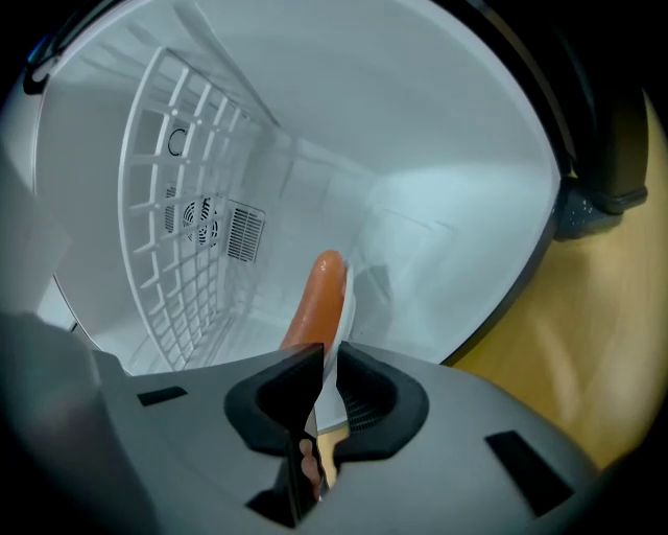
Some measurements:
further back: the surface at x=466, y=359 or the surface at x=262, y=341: the surface at x=262, y=341
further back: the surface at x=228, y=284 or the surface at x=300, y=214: the surface at x=228, y=284
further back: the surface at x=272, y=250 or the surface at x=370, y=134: the surface at x=272, y=250
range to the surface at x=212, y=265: 0.25 m
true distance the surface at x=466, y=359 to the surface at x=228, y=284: 0.36 m
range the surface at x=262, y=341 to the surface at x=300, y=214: 0.25 m
